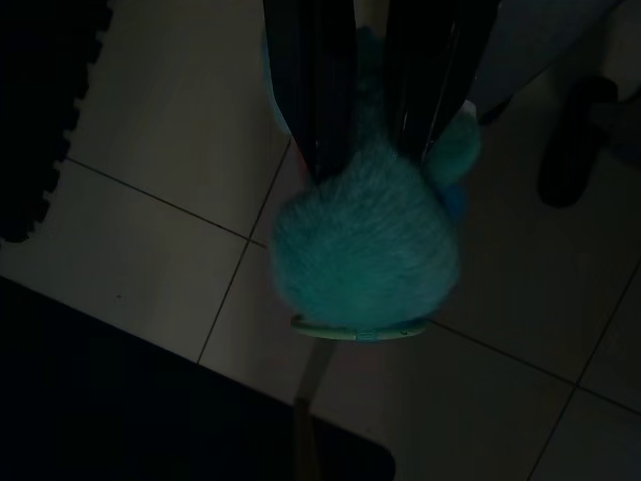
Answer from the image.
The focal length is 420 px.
**Tell me how far into the scene the surface at (294,269) sits, measured from the camera.**
about 9.8 cm

**Tell me the distance between the camera and the fluffy teal keychain at (366,247).**
about 8.8 cm

**Which sits closer to the camera, the surface at (351,249) or the surface at (115,296), in this frame?**
the surface at (351,249)

**Compute the depth of the surface at (377,102) in camera coordinates.**
about 8.8 cm

**For this image, determine the depth of the surface at (403,222).**
about 8.7 cm

**Please tell me the depth of the surface at (432,131) as seen from the camera.**
about 8.6 cm

